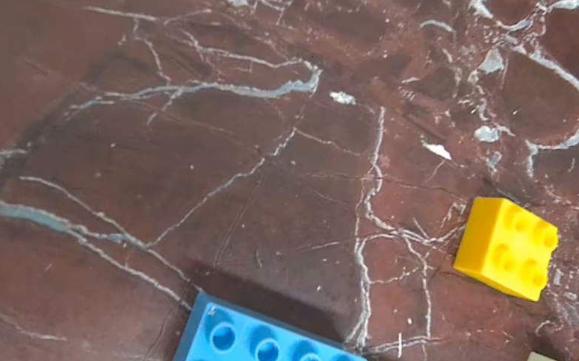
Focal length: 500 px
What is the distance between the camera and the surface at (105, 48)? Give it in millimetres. Approx. 174 millimetres
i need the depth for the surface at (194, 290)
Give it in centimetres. Approx. 18.3 centimetres
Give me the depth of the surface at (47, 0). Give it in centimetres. Approx. 16.8 centimetres
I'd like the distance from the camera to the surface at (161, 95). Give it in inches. Approx. 7.1 inches
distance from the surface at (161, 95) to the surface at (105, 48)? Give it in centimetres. Approx. 2.4 centimetres
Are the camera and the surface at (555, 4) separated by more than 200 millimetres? Yes
